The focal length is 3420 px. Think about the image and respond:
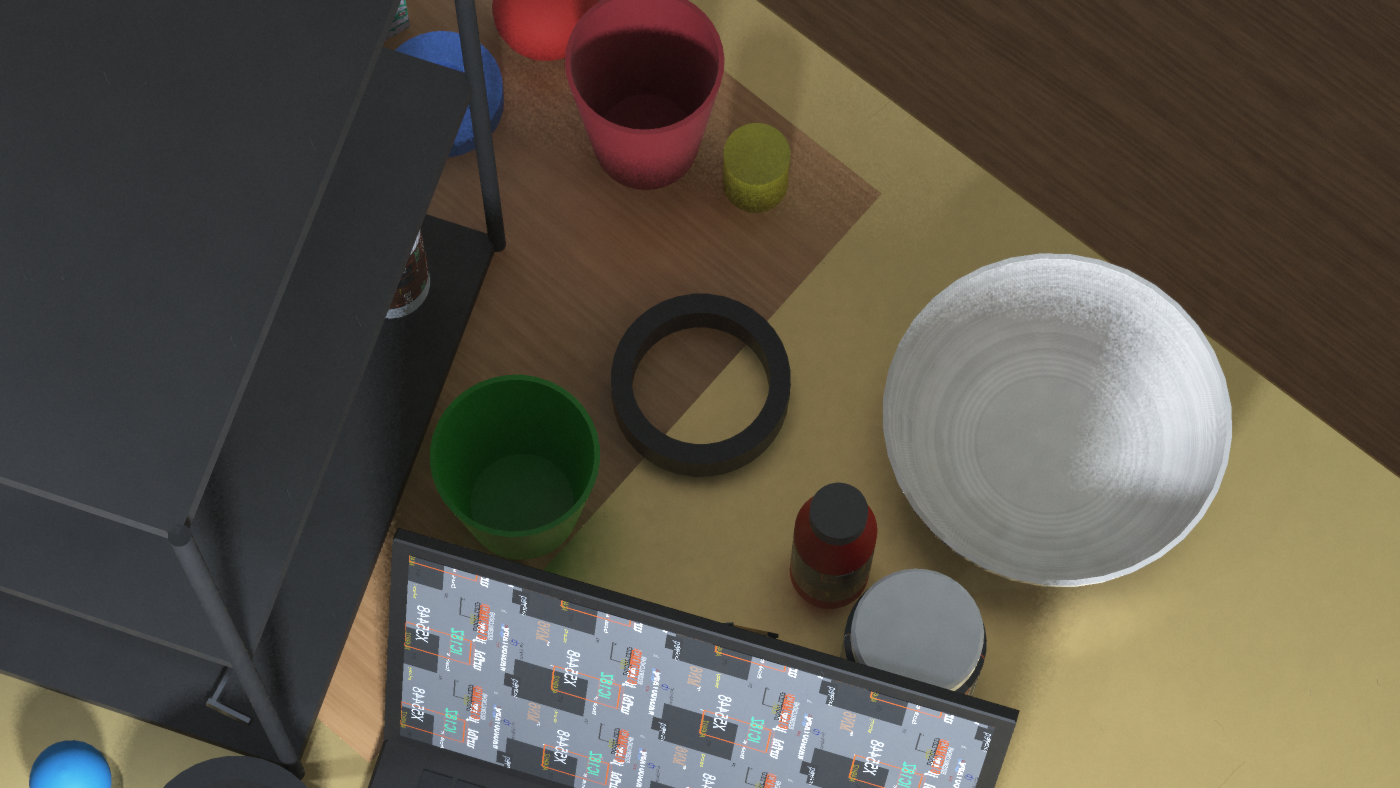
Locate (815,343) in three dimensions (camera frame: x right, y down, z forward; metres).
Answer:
(0.064, -0.028, 1.903)

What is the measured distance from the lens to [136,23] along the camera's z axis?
57.71 inches

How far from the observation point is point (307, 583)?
6.051 ft

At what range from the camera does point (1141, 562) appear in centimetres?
180.9

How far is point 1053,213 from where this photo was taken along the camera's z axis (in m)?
2.93

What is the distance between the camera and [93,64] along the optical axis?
146.0 centimetres

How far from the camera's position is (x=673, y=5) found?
1854 millimetres

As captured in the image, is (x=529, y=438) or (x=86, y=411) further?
(x=529, y=438)

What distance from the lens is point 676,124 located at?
182.5 centimetres

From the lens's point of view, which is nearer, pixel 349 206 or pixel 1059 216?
pixel 349 206

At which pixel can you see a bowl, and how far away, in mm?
[1057,420], 1886 mm

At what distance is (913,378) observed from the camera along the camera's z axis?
1.87 m

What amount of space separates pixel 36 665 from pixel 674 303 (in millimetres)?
397

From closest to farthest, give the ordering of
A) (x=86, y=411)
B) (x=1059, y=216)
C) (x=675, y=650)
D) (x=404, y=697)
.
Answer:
(x=86, y=411) < (x=675, y=650) < (x=404, y=697) < (x=1059, y=216)

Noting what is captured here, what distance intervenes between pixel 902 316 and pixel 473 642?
1.123 ft

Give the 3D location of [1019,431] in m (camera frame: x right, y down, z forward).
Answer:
(0.176, 0.021, 1.883)

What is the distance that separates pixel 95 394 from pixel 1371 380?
1681mm

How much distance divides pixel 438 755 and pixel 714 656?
0.721 ft
